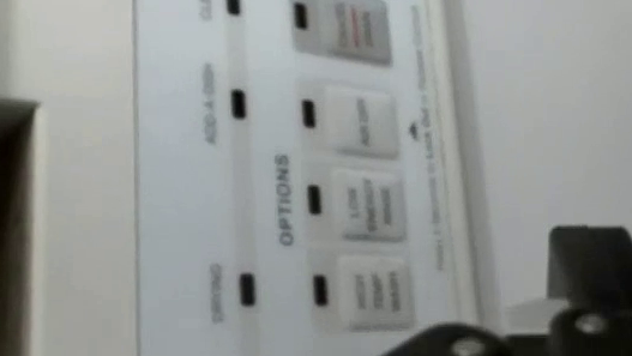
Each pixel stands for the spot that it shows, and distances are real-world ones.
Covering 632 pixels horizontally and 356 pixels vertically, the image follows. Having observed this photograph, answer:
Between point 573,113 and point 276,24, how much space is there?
11.3 centimetres

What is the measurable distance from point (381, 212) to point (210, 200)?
0.04m

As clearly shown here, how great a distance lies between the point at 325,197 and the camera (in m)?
0.18

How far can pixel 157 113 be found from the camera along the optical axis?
0.17 metres

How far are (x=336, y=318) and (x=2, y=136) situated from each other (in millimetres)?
68

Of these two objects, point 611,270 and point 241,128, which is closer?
point 611,270

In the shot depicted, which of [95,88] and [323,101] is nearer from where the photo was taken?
[95,88]

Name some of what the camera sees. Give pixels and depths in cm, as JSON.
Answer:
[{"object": "high temp button", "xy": [377, 291], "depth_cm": 17.8}, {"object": "air dry button", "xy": [362, 120], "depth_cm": 18.7}, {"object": "low energy button", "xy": [369, 204], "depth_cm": 18.2}]

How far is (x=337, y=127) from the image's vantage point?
0.18m

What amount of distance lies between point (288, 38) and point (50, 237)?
6.3 centimetres

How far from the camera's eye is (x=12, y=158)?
15.7cm

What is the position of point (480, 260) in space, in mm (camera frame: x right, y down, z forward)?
(40, 20, 208)

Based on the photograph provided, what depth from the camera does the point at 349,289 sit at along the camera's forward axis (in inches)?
6.87

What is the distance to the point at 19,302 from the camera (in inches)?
5.85

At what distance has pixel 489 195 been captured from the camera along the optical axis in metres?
0.22

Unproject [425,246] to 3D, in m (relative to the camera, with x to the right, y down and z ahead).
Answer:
(0.024, 0.015, 0.188)

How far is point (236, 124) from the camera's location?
17.2cm

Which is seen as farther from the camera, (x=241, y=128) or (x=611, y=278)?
(x=241, y=128)
